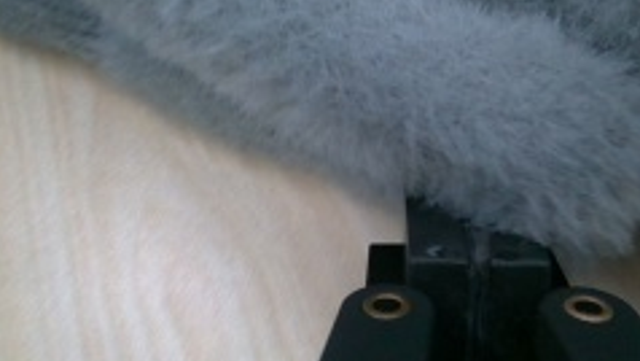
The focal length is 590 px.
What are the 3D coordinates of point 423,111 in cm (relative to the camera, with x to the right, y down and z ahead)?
(1.5, -1.0, 8.2)

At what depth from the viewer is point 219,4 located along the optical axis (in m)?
0.090

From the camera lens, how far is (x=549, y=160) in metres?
0.078

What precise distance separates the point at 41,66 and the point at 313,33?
0.344ft

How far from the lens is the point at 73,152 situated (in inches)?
5.83

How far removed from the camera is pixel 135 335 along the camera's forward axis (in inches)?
4.92

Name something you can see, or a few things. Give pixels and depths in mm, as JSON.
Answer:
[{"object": "furry thumb lobe", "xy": [523, 133], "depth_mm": 79}]

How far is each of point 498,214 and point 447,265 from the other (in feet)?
0.040

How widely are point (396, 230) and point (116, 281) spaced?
6.2 centimetres

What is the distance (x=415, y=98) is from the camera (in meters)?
0.082

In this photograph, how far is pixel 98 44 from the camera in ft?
0.434

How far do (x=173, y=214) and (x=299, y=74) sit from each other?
60 mm

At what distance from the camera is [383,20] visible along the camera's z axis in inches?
3.37

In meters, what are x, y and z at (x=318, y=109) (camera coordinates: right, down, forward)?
(0.000, -0.011, 0.088)

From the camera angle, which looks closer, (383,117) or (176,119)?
(383,117)

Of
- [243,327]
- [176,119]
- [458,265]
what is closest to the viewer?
[458,265]

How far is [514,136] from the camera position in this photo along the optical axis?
3.09 inches
